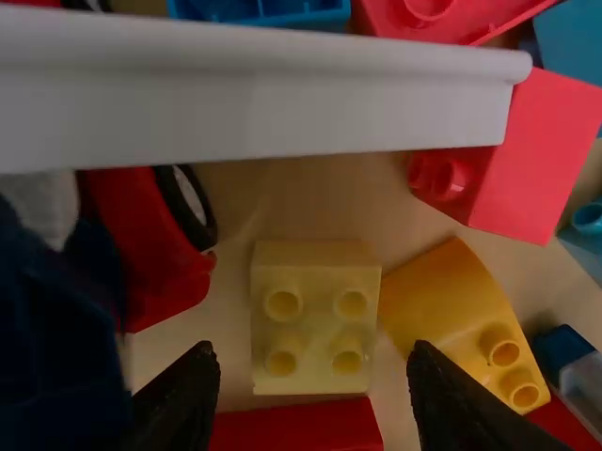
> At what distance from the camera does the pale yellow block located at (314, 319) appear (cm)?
9.2 cm
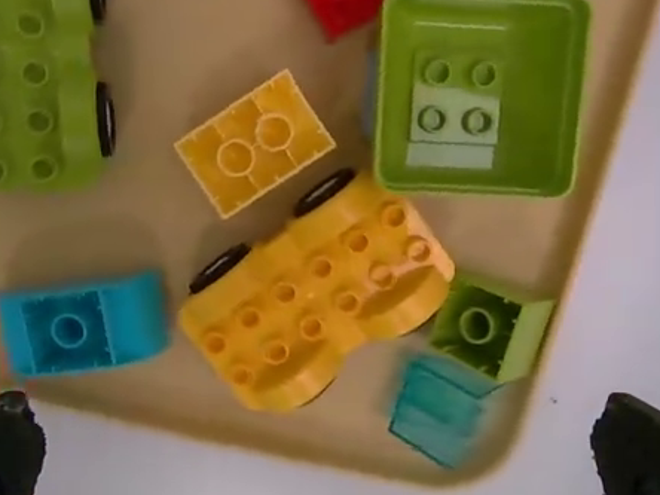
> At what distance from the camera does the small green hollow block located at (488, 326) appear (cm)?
23.2 cm
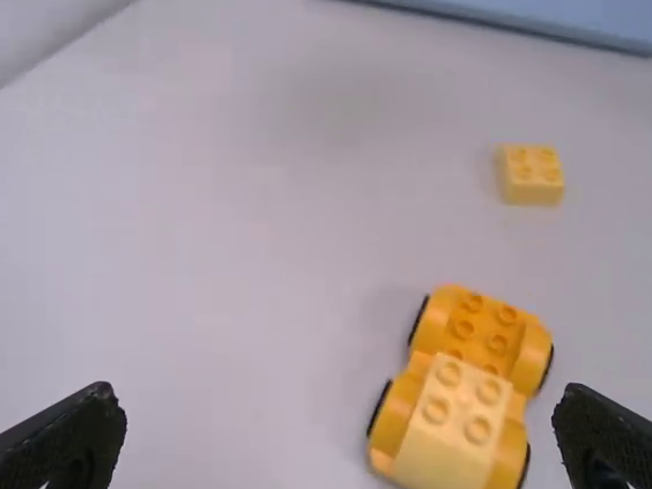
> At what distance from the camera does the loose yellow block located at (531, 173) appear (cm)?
27.2 cm
